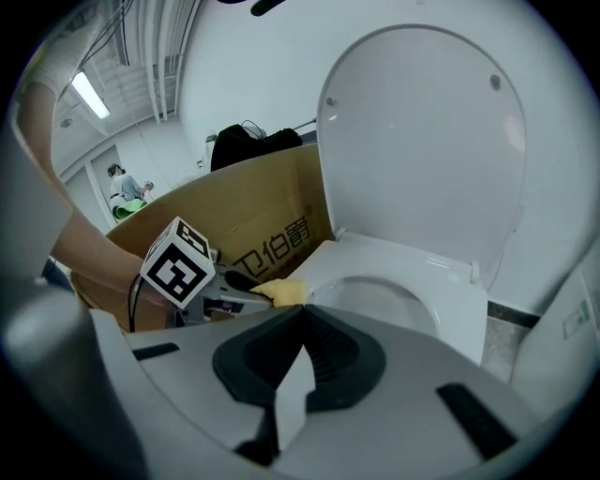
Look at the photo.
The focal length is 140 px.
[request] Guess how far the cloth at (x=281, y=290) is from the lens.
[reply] approx. 0.222 metres
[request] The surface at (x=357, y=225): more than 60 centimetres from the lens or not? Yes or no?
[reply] no
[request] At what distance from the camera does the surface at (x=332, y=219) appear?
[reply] approx. 0.348 metres
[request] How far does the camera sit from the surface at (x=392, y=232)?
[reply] approx. 0.252 metres
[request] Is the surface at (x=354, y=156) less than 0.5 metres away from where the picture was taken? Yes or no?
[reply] yes
